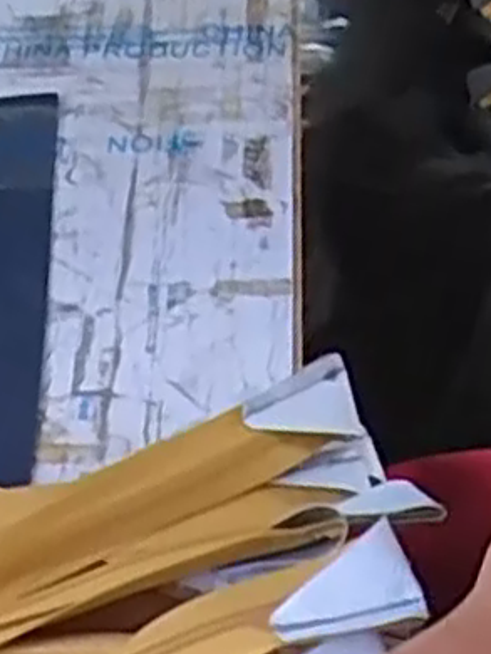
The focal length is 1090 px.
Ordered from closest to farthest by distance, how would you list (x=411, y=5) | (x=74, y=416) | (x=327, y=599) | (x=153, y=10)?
(x=327, y=599) < (x=74, y=416) < (x=153, y=10) < (x=411, y=5)

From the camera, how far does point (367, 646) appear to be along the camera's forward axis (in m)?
0.36

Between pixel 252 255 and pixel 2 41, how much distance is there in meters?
0.23

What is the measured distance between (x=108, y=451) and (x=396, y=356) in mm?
425

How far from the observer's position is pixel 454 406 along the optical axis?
86.1cm

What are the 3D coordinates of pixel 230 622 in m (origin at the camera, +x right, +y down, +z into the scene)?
(-0.005, 0.098, 0.366)

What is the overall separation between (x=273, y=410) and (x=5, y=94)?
274 mm

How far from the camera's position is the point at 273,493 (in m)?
0.44

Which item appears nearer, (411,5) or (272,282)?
(272,282)

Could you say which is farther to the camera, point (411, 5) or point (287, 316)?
point (411, 5)

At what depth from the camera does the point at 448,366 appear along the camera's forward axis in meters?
0.86

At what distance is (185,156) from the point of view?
0.58m

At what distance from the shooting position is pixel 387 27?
869 mm

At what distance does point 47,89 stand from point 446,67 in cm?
39.4

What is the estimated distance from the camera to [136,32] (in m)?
0.64

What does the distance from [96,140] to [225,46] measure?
3.88 inches

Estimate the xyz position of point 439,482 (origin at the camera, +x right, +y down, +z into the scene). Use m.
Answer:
(0.094, 0.075, 0.541)

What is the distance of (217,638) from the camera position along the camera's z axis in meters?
0.36

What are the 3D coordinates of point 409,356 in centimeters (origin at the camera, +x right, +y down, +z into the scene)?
(12.8, 2.3, 86.7)

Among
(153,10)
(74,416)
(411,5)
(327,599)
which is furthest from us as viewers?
(411,5)

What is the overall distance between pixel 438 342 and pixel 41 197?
1.307ft

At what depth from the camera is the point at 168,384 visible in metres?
0.50
